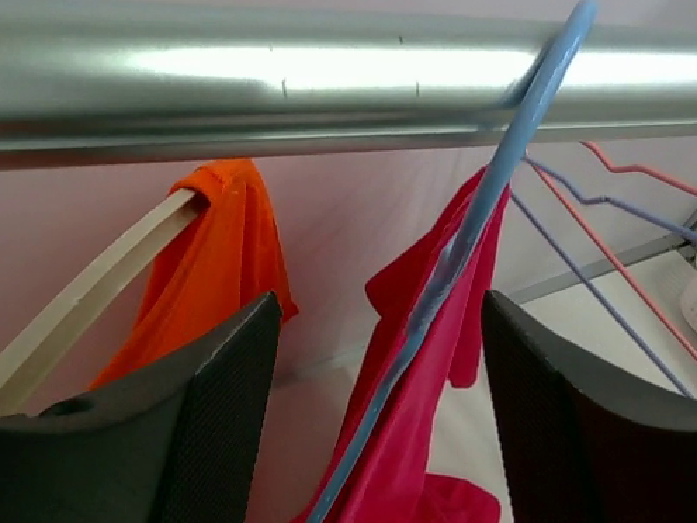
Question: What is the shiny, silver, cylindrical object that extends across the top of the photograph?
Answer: A metal rail.

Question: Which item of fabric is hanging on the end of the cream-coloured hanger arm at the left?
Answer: The orange fabric.

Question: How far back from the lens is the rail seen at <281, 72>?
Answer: 6.8 centimeters

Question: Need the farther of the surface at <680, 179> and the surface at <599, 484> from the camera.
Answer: the surface at <680, 179>

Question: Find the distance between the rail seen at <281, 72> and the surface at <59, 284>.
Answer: 35.6 centimeters

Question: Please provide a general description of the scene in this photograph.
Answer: The photograph shows a close view of garments and hangers around a shiny metal bar, set against pale surfaces. Brightly coloured fabric hangs in the middle of the view. Two dark gripper fingers extend into the lower part of the image.

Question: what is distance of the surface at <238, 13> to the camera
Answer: 6.9 centimeters

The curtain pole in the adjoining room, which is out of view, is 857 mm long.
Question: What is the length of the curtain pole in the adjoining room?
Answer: The curtain pole in the adjoining room is 857 mm long.

